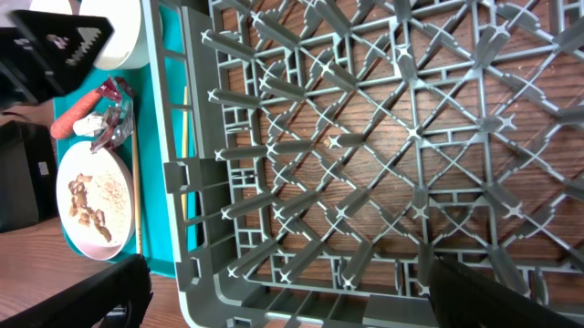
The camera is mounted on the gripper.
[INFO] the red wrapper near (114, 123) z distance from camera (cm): 40.6
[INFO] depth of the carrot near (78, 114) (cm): 45.9
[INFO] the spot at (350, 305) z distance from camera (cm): 29.2
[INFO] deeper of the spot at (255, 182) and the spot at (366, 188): spot at (255, 182)
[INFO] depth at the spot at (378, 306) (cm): 27.0
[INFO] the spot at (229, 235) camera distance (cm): 35.0
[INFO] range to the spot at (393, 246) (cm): 28.9
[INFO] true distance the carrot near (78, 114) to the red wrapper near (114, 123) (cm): 10.6
